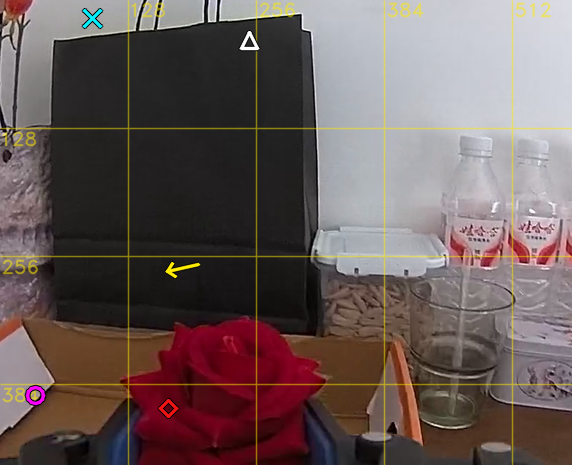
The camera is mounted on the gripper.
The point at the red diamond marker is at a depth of 12cm.
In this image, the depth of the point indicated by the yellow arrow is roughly 50cm.
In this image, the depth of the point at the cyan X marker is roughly 57cm.
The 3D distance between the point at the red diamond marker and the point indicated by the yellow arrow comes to 39cm.
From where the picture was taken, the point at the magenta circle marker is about 42cm away.
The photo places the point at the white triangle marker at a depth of 44cm.
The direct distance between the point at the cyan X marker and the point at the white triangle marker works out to 24cm.
